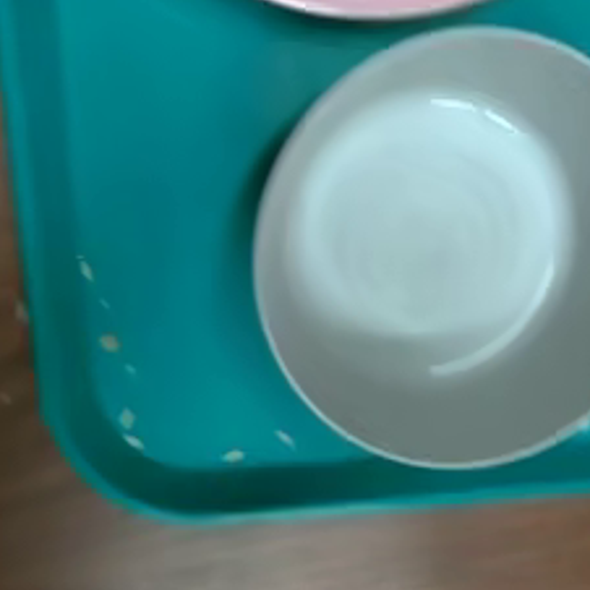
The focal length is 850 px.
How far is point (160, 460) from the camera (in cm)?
28.6
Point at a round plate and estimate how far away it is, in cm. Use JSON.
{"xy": [471, 238], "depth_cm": 27.5}
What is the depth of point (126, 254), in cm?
26.6
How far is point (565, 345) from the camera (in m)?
0.269
